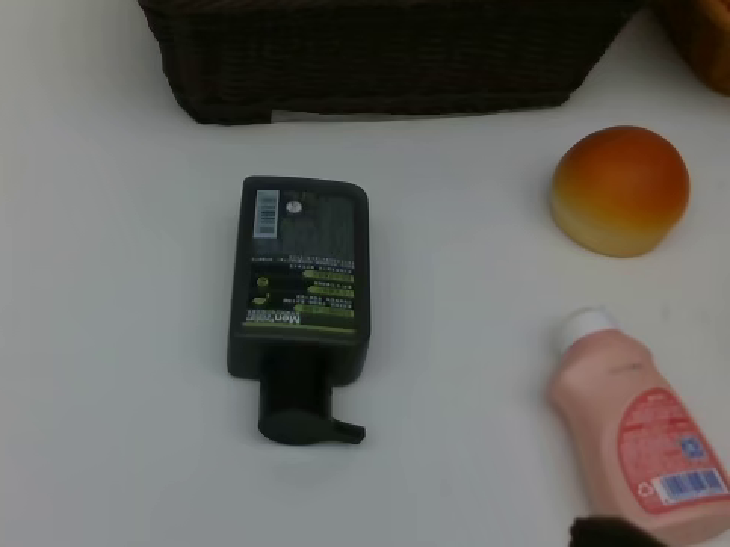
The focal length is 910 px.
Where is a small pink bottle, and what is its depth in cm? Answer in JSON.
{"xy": [650, 466], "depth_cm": 37.7}
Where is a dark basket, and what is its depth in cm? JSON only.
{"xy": [262, 37], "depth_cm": 46.9}
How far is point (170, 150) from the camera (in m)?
0.513
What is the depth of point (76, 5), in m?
0.578
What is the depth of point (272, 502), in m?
0.395
